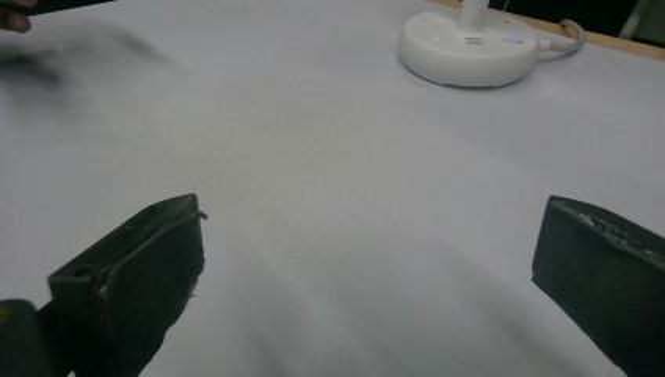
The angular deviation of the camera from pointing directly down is 45°.
